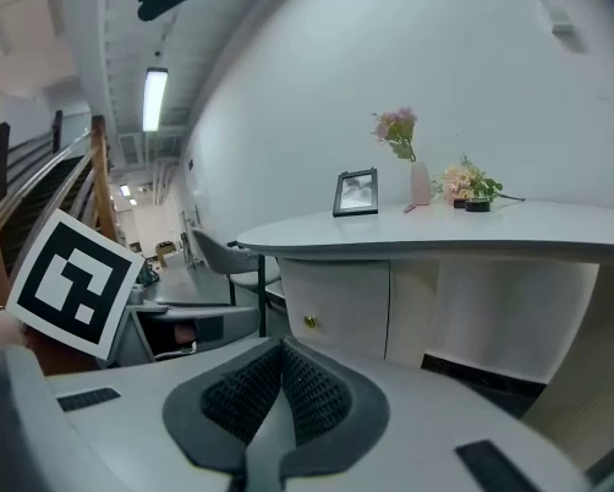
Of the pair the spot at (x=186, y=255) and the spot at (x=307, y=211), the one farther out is the spot at (x=186, y=255).
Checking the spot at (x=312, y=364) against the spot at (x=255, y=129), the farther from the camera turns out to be the spot at (x=255, y=129).
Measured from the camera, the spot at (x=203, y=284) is 7.8 feet away.
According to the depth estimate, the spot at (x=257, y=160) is 4.3 feet from the camera.
